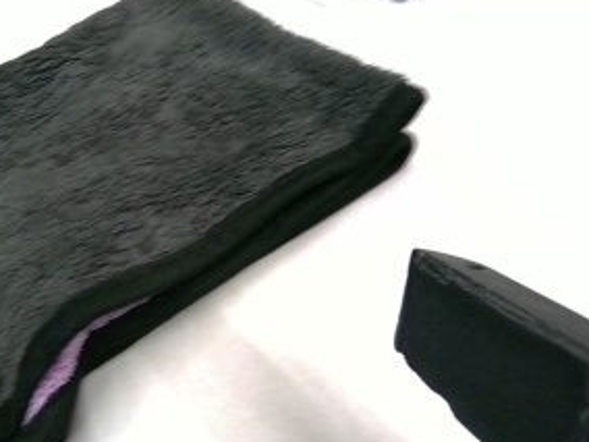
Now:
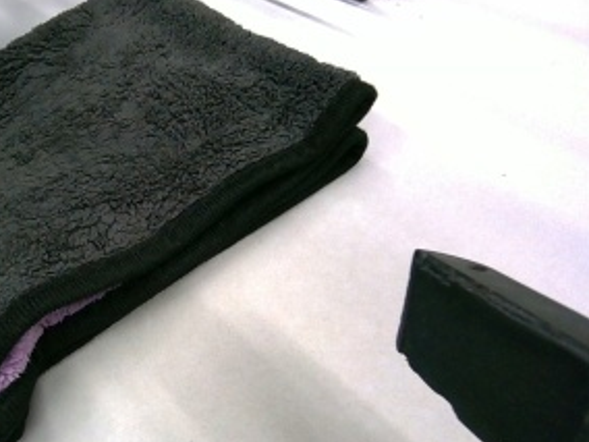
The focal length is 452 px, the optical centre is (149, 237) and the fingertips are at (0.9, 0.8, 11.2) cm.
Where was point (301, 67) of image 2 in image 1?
[347, 69]
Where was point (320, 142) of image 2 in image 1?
[368, 145]
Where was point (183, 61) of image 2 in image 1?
[224, 61]
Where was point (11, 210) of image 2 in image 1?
[53, 212]
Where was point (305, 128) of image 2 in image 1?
[352, 131]
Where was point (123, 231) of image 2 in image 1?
[168, 235]
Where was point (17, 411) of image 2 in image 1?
[65, 416]
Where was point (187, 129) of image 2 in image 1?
[230, 131]
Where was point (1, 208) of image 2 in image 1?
[42, 209]
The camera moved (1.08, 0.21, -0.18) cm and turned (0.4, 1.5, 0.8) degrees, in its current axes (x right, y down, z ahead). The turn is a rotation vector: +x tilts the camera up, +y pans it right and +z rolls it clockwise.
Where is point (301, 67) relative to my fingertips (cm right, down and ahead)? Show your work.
Same point in image 1: (347, 69)
Lens distortion: small
With the camera's turn undone = (347, 69) rotated by (-0.4, -1.5, -0.8) degrees = (330, 72)
Disparity in x = 330 - 301 = 29 px
Pixels from centre = 330 - 149 = 181 px
Depth = (focal length * move right - pixels from centre * move ahead) / disparity = (452 * 1.08 - 181 * (-0.18)) / 29 = (488.16 - (-32.58)) / 29 = 520.74 / 29 = 18.0 cm
Right of the camera = (x - centre x) * depth / focal length = (301 - 149) * 18.0 / 452 = 6.1 cm
Down from the camera = (y - centre y) * depth / focal length = (67 - 237) * 18.0 / 452 = -6.8 cm
Offset = (right, down, depth) - fingertips = (6.1, -6.8, 18.0) - (0.9, 0.8, 11.2) = (5.2, -7.6, 6.8) cm
Between the fingers? no
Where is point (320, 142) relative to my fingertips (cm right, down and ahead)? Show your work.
Same point in image 1: (368, 145)
Lens distortion: small
With the camera's turn undone = (368, 145) rotated by (-0.4, -1.5, -0.8) degrees = (352, 146)
Disparity in x = 352 - 320 = 32 px
Pixels from centre = 352 - 149 = 203 px
Depth = (focal length * move right - pixels from centre * move ahead) / disparity = (452 * 1.08 - 203 * (-0.18)) / 32 = (488.16 - (-36.54)) / 32 = 524.7 / 32 = 16.4 cm
Right of the camera = (x - centre x) * depth / focal length = (320 - 149) * 16.4 / 452 = 6.2 cm
Down from the camera = (y - centre y) * depth / focal length = (142 - 237) * 16.4 / 452 = -3.4 cm
Offset = (right, down, depth) - fingertips = (6.2, -3.4, 16.4) - (0.9, 0.8, 11.2) = (5.3, -4.2, 5.2) cm
Between the fingers? no
